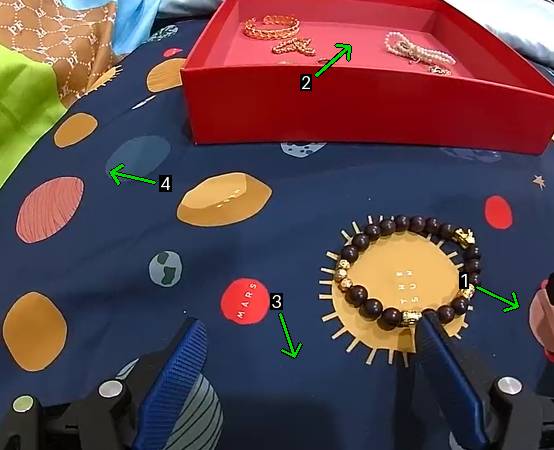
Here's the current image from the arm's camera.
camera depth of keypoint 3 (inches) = 4.6
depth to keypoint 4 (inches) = 7.1
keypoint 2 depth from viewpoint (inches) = 11.3
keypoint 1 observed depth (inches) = 4.8
